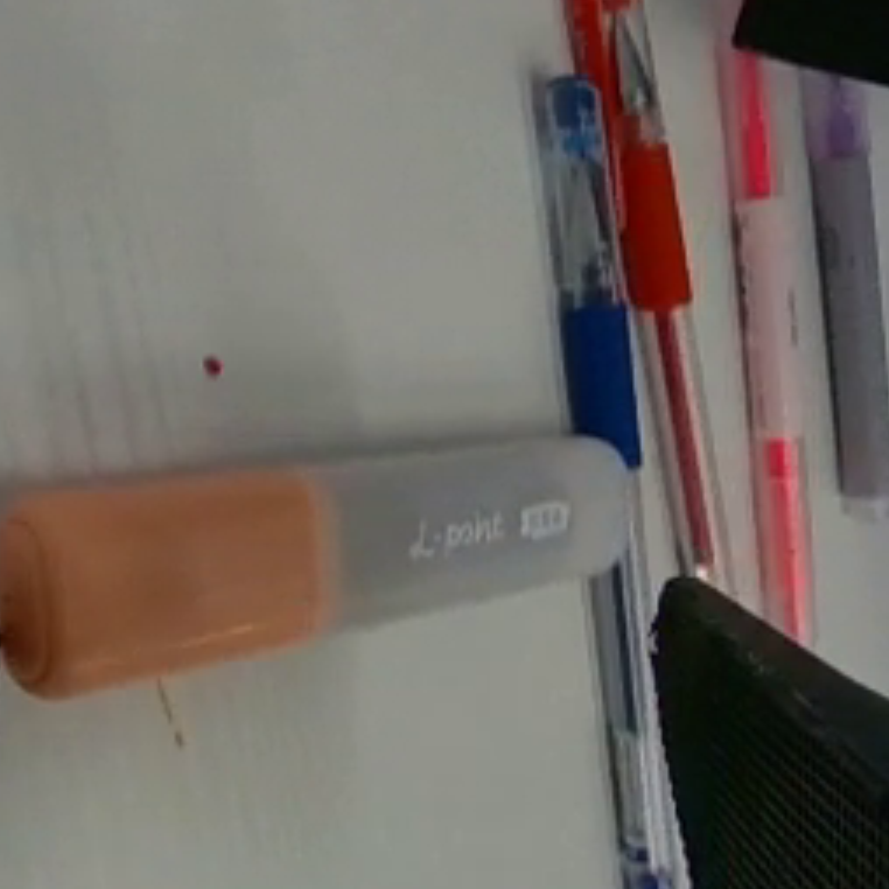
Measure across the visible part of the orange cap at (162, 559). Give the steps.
Real size ≈ 2.3 cm
Endpoints: (156, 480), (172, 668)
Size in pixels = √((172 − 156)² + (668 − 480)²) = 189 px
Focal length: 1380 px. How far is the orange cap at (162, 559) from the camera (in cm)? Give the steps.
Distance = focal length × real size ÷ size in pixels = 1380 × 2.3 ÷ 189 = 16.8 cm
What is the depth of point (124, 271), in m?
0.177
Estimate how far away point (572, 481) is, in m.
0.220
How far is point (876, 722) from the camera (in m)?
0.102
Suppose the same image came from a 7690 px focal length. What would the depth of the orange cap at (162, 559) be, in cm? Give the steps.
Distance = focal length × real size ÷ size in pixels = 7690 × 2.3 ÷ 189 = 93.6 cm
